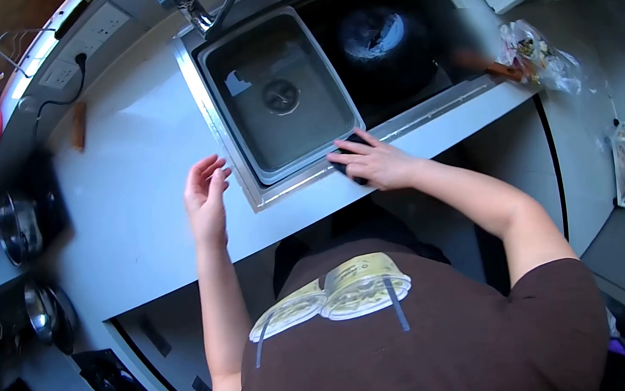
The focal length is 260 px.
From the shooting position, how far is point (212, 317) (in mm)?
325

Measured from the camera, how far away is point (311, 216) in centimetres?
52.4

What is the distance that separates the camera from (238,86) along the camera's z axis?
75.5 cm

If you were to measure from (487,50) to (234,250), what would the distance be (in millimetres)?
791

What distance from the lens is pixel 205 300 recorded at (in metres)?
0.331

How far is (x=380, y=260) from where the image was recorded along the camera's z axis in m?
0.243

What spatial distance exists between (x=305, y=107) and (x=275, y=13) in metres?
0.240

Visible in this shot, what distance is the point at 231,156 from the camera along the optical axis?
514 millimetres

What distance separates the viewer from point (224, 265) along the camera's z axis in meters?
0.345

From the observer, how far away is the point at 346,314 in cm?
20.6

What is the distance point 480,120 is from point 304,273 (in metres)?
0.530

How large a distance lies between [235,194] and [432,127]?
0.445m

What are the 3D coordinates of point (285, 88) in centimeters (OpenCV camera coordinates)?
(-6.5, -26.2, 60.6)

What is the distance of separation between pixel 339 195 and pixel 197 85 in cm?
38.2

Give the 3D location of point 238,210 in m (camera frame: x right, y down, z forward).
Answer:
(-0.153, 0.031, 0.529)

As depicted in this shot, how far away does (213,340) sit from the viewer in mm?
320

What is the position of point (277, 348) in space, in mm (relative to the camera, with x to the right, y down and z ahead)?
(-29, 136, 203)
